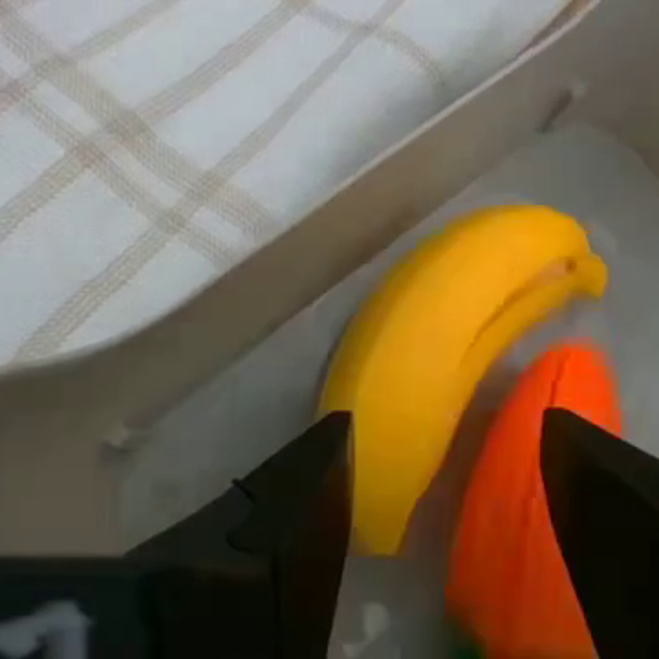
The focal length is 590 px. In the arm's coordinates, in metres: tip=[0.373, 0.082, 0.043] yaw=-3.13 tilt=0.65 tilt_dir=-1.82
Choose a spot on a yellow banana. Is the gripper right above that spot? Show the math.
Yellow banana: pixel (440, 348)
Going straight down, the gripper lands at: (428, 437)
Offset right in the image ≈ 0.002 m
Offset up in the image ≈ 0.019 m
Image right, in the arm's axes = (cos(yaw), sin(yaw)) = (cos(-3.13), sin(-3.13)) = (-1.000, -0.012)
Image up, in the arm's axes = (-sin(yaw), cos(yaw)) = (0.012, -1.000)
Move = offset right * image right + offset up * image up = 0.002 * (-1.000, -0.012) + 0.019 * (0.012, -1.000) = (-0.002, -0.019) m
Goal = tip + move = (0.373, 0.082) + (-0.002, -0.019) = (0.371, 0.063) m
Distance to move = sqrt((-0.002)^2 + (-0.019)^2) = 0.019 m
Lined up (within 0.02 m)? 0.019 < 0.02, so yes
